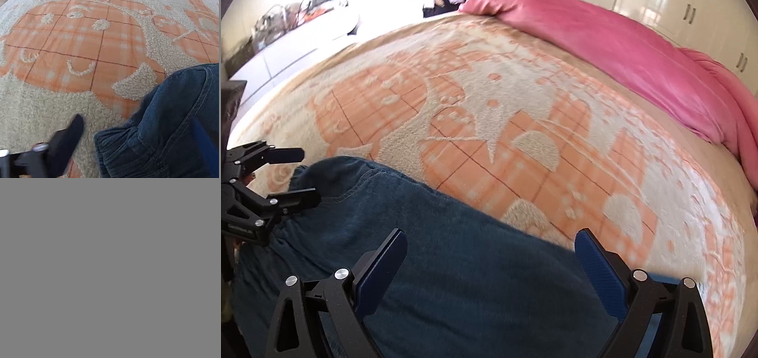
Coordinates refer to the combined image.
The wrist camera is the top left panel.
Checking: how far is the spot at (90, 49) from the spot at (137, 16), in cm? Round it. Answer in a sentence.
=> The Euclidean distance from the spot at (90, 49) to the spot at (137, 16) measures 11 cm.
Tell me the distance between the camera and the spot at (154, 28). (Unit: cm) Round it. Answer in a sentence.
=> Looking through the camera, the spot at (154, 28) is about 20 cm away.
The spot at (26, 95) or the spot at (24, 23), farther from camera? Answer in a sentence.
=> Between the spot at (24, 23) and the spot at (26, 95), the one that lies farther from the camera is the spot at (24, 23).
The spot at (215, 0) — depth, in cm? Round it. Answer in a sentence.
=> The distance from the camera to the spot at (215, 0) is 32 cm.
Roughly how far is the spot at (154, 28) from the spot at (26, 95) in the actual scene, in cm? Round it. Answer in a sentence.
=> The real-world distance between the spot at (154, 28) and the spot at (26, 95) is approximately 19 cm.
